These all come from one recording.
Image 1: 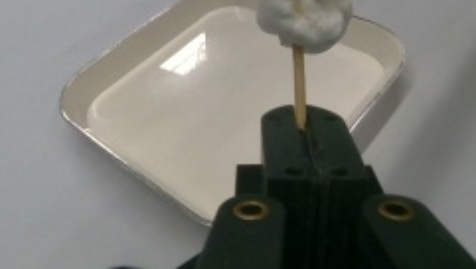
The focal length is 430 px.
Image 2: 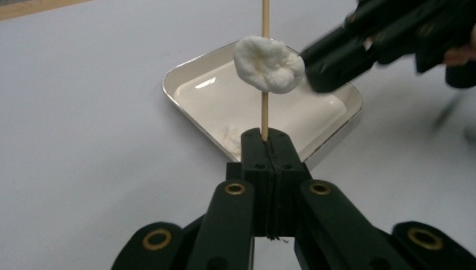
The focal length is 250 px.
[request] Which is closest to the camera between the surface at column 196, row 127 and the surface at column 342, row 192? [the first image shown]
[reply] surface at column 342, row 192
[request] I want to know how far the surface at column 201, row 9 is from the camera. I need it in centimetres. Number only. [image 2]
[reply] 36.4
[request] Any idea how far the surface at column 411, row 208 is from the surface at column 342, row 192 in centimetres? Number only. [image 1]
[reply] 1.3
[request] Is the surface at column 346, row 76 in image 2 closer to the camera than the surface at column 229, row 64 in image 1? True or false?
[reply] True
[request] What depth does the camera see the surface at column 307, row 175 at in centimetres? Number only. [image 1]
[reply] 8.2
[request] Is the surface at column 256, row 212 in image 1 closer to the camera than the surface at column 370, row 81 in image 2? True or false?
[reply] True
